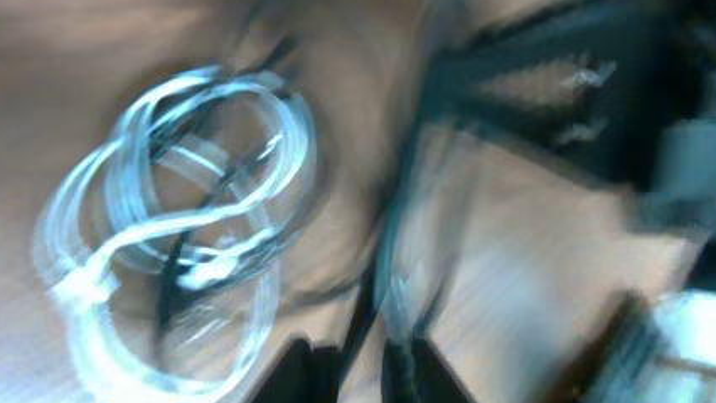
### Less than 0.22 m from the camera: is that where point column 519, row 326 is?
no

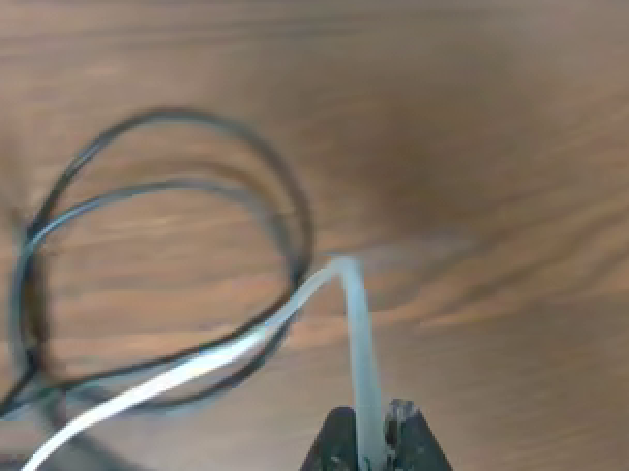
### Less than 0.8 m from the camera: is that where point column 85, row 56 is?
yes

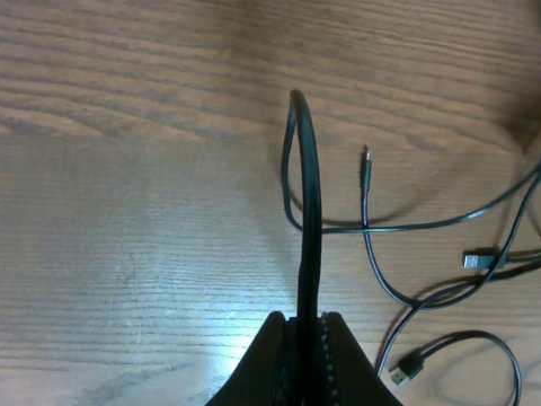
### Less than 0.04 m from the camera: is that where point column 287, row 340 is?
no

